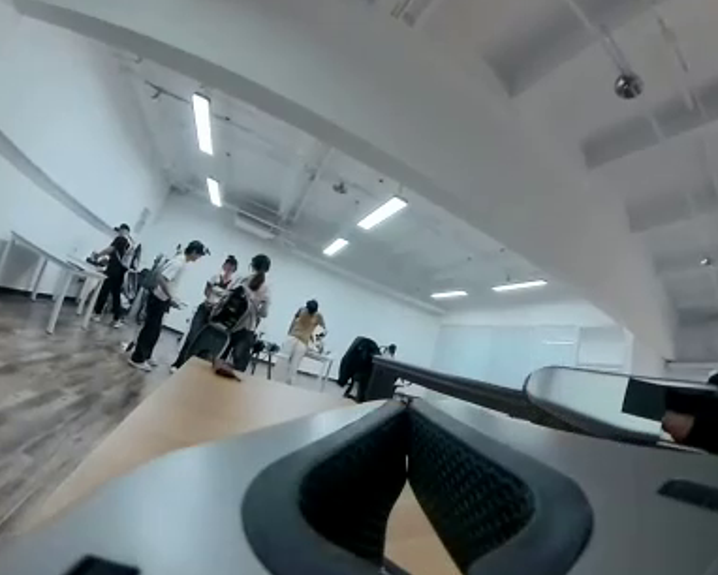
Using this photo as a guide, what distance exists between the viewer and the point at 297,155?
13.832ft

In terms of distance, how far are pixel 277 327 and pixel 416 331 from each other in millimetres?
3179

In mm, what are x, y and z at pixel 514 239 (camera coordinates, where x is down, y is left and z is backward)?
(-400, -1309, -2154)

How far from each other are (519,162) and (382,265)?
4414 millimetres

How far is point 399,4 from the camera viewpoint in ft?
5.330

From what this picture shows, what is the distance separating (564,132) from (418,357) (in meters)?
5.339

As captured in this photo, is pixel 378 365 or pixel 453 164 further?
pixel 453 164

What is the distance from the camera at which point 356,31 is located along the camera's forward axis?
163.1 cm

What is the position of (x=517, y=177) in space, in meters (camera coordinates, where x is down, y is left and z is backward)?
(-0.976, -1.391, -2.147)

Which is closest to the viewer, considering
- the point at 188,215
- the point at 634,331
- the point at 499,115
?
the point at 499,115

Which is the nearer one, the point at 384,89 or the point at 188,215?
the point at 384,89

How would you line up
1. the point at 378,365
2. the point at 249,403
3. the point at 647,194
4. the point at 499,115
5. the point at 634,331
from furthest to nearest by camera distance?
the point at 634,331, the point at 647,194, the point at 499,115, the point at 378,365, the point at 249,403

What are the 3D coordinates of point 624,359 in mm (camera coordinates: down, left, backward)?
(1479, -4821, -3839)

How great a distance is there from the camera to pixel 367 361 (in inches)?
122.89

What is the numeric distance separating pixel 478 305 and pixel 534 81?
497.4cm

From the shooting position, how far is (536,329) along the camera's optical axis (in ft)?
16.928

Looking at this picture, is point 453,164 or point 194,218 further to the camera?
point 194,218

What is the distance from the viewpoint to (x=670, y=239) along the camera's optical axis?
2996 millimetres

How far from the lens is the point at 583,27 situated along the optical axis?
1287mm

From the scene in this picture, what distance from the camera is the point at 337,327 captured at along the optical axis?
663.7 centimetres

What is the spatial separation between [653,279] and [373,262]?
580.4cm

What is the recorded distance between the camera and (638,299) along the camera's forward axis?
10.438ft

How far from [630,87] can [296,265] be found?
20.780 feet
